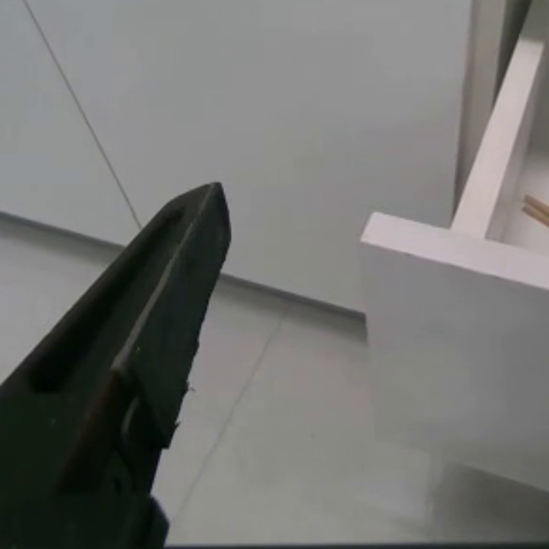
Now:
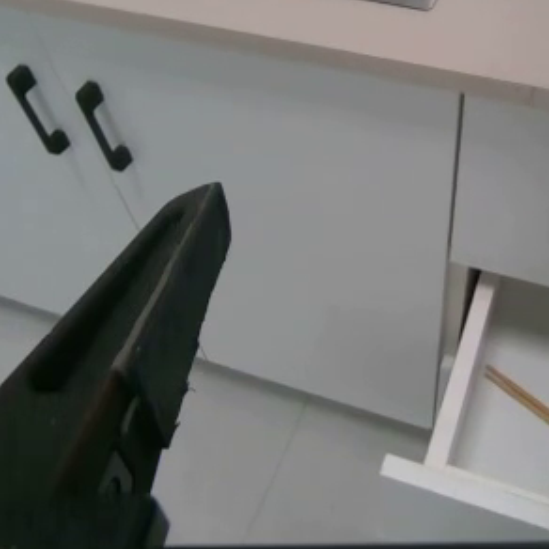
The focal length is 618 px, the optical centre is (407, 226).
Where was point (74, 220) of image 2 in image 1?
out of view
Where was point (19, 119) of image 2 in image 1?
out of view
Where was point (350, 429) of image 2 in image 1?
[339, 345]
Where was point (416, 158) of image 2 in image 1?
out of view
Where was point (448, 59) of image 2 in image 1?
out of view
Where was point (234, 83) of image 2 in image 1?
out of view
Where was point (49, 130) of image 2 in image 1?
out of view
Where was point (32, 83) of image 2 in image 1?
out of view
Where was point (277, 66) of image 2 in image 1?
out of view
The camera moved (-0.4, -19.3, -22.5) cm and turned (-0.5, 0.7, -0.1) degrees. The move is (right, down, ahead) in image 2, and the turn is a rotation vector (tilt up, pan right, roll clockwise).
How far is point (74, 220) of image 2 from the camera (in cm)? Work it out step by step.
Match in image 1: out of view, so can't triangulate
Depth by eye ≈ 76.7 cm
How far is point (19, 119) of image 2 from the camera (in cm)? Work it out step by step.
Match in image 1: out of view, so can't triangulate
Depth by eye ≈ 63.2 cm
